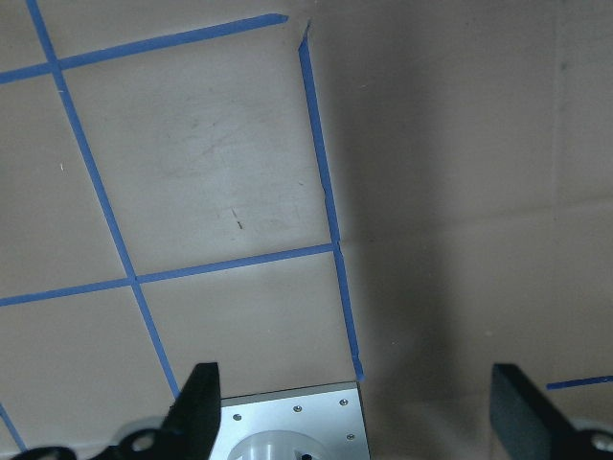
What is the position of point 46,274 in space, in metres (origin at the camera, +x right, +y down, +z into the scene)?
(-0.312, 0.053, 0.520)

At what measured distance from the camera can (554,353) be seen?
559 mm

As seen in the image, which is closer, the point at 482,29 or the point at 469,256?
the point at 482,29

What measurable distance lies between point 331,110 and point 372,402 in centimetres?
38.1

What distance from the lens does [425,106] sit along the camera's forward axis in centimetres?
44.6

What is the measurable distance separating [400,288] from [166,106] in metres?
0.325

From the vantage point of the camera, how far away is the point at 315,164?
0.469 metres

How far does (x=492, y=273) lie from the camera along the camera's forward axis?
1.696 ft

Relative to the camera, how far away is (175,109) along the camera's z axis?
1.468ft

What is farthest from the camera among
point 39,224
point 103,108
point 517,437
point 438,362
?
point 438,362

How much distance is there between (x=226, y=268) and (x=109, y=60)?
0.245 metres

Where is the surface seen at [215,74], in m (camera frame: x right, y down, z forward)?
(-0.097, -0.150, 0.435)

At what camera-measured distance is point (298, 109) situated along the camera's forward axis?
44.7 centimetres

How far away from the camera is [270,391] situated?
0.583 m

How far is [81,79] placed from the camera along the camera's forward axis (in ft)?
1.432

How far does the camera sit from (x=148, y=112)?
1.473 feet

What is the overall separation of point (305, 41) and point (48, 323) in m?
0.449

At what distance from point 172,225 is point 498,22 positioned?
1.269ft

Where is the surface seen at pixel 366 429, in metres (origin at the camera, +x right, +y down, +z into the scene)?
(0.070, 0.273, 0.608)

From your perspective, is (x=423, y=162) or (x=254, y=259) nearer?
(x=423, y=162)

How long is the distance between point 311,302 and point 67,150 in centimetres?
31.2

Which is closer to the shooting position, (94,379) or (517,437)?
(517,437)

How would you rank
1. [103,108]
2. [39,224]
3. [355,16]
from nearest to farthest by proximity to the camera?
[355,16] < [103,108] < [39,224]
